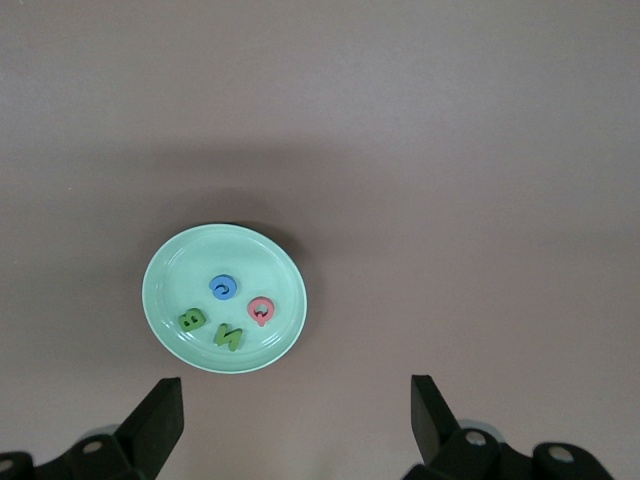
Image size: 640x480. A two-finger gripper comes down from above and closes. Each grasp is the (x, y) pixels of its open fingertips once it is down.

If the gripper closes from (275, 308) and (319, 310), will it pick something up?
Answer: Yes

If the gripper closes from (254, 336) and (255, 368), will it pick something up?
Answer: Yes

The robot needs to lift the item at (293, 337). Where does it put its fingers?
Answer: [[273, 316], [307, 334]]

